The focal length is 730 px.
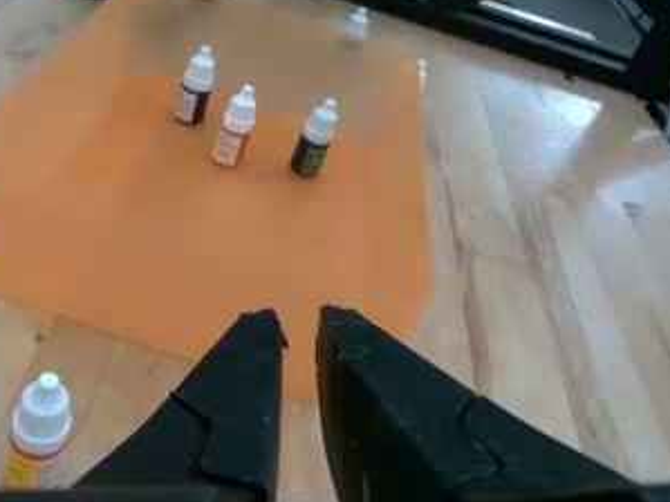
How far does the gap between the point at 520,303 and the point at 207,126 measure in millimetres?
211

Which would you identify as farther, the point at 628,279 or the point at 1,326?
the point at 628,279

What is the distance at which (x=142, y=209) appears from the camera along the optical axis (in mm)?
363

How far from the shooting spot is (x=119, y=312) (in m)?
0.286

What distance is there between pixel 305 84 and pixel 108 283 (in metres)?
0.239

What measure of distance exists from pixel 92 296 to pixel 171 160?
14.4 cm

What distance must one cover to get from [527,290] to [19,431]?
300mm

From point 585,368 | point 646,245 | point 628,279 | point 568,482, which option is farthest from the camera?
point 646,245

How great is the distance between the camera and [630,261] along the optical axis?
19.76 inches

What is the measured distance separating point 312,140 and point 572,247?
0.609 ft

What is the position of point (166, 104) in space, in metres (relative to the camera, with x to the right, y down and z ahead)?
(-0.108, -0.094, 0.451)

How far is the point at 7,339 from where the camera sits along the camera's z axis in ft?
0.898

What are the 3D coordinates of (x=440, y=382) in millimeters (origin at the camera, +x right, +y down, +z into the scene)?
(11, 14, 81)

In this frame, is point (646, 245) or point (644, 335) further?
point (646, 245)

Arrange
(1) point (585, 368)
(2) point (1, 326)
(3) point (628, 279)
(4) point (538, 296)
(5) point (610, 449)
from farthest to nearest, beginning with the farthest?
(3) point (628, 279), (4) point (538, 296), (1) point (585, 368), (5) point (610, 449), (2) point (1, 326)

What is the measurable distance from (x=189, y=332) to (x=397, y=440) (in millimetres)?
228

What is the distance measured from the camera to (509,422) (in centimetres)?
7.2

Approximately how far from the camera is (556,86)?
735 millimetres

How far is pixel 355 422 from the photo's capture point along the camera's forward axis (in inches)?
3.36

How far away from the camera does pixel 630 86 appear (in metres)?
0.779

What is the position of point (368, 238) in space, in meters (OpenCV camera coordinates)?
(0.017, -0.007, 0.413)

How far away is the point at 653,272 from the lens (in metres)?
0.502

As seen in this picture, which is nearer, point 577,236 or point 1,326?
point 1,326
